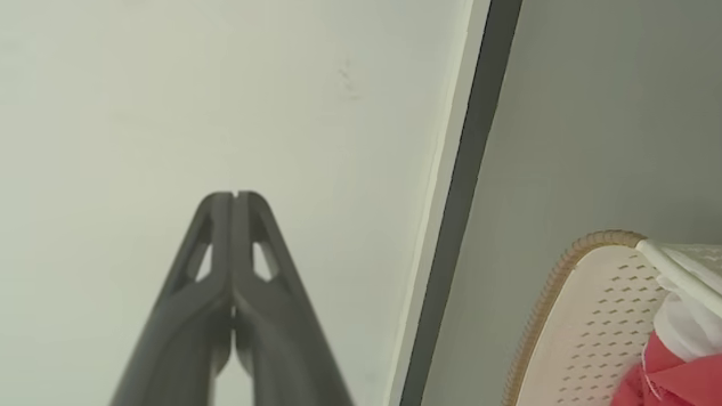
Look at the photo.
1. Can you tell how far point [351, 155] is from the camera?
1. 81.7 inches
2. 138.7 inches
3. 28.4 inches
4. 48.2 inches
3.
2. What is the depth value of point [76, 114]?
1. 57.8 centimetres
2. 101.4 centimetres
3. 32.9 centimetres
1.
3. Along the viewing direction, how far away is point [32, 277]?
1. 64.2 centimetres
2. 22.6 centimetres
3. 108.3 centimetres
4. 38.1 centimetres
1.
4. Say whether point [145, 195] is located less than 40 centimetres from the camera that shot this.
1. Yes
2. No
2.
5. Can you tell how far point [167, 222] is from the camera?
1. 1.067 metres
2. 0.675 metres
2.
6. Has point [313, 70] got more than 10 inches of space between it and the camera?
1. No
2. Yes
2.
